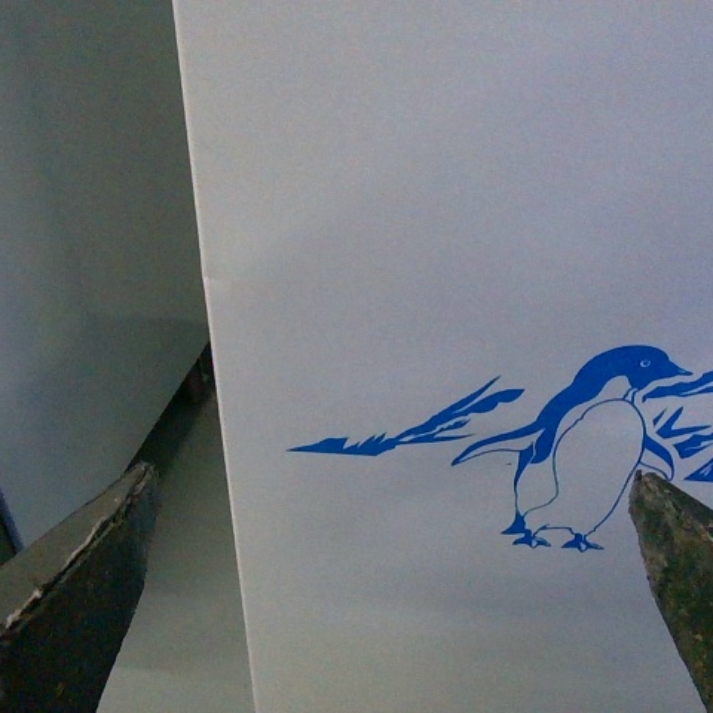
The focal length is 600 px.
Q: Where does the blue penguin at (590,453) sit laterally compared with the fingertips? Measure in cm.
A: right 11.3
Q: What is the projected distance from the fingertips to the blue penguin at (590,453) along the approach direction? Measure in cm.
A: 15.0
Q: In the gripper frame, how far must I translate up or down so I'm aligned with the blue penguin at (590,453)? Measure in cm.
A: down 11.2
